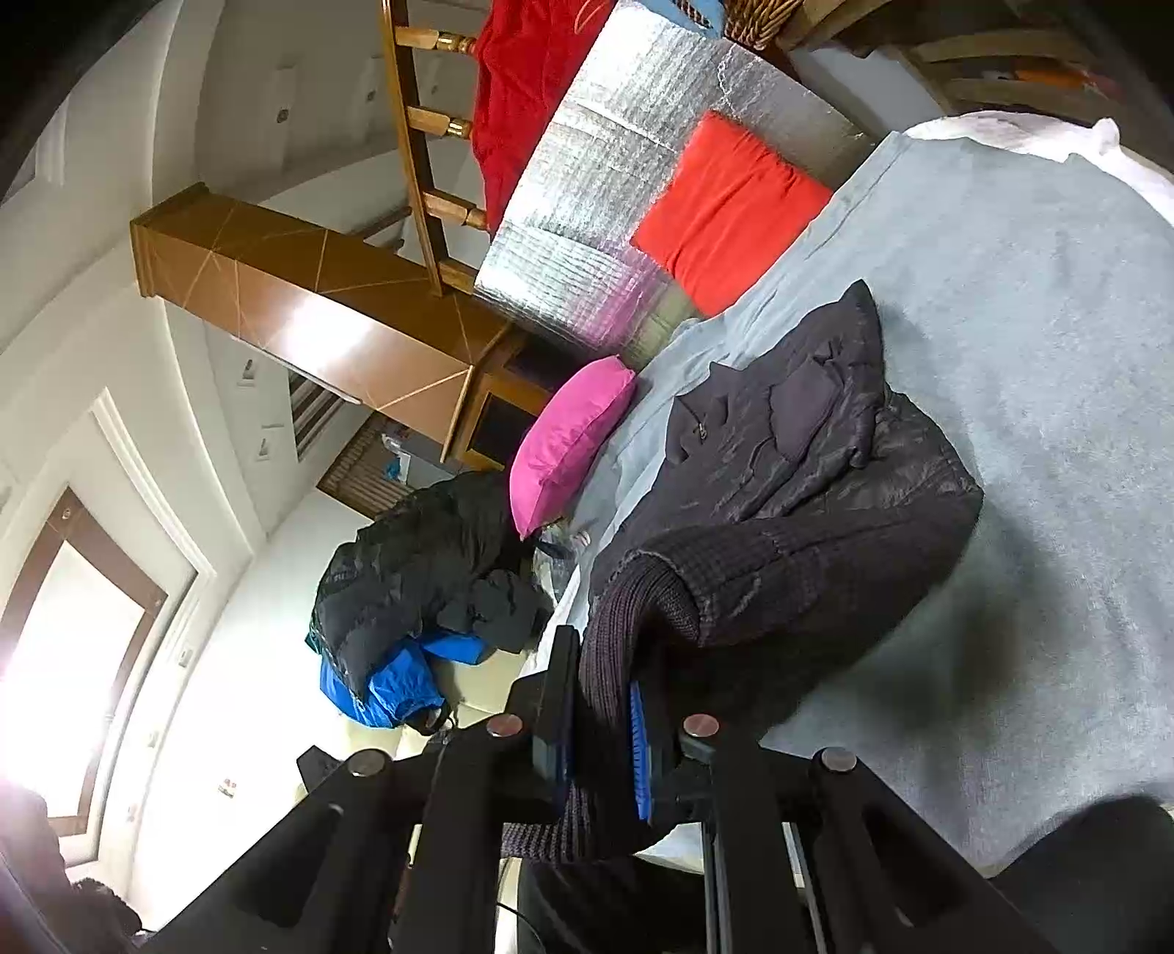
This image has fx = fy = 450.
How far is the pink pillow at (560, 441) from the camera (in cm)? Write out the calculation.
Actual size ≈ 15.3 cm
Edges: (532, 425), (593, 461)
Size in the image = √((593 - 532)² + (461 - 425)²) = 71 px
Distance = focal length · actual size / size in the image = 450 · 15.3 / 71 = 97.0 cm
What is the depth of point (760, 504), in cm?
37.0
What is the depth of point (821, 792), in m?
0.060
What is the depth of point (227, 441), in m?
2.723
